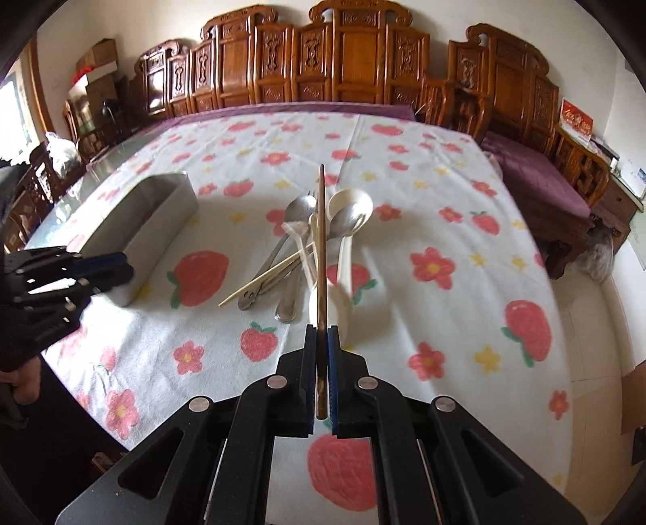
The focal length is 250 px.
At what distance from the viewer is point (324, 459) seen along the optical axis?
0.488ft

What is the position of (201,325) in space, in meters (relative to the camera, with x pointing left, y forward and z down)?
(0.118, 0.222, 0.052)

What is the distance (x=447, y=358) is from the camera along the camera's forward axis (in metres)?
0.19

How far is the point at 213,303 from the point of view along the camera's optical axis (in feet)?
0.78

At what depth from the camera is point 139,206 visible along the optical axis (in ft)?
1.08

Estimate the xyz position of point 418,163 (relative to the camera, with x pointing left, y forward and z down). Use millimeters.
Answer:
(-178, 404, -202)

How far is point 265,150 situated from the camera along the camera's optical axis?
44.6 cm

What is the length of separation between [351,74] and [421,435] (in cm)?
138.1

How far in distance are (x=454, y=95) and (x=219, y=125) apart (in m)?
0.71

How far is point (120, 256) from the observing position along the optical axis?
162 mm

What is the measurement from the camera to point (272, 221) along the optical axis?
0.31 meters

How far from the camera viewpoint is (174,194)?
0.917 feet

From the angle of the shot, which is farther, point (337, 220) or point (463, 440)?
point (337, 220)

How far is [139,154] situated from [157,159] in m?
0.18

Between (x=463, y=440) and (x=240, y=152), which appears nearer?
(x=463, y=440)

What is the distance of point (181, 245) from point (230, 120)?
1.792 feet

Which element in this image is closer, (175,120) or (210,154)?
(210,154)
